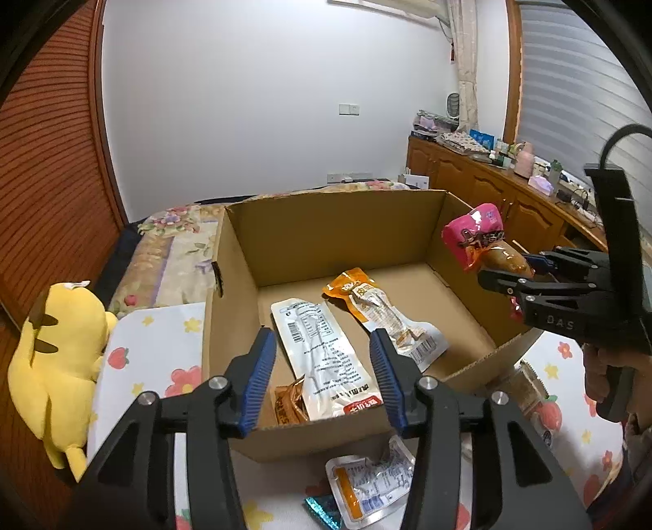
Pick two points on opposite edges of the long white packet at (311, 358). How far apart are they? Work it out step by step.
Real size: about 6.7 cm
Edges: (290, 366), (351, 344)
Size in pixels = sqrt((351 - 290)^2 + (366 - 344)^2) = 65 px
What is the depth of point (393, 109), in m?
1.750
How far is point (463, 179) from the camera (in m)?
1.468
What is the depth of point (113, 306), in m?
0.499
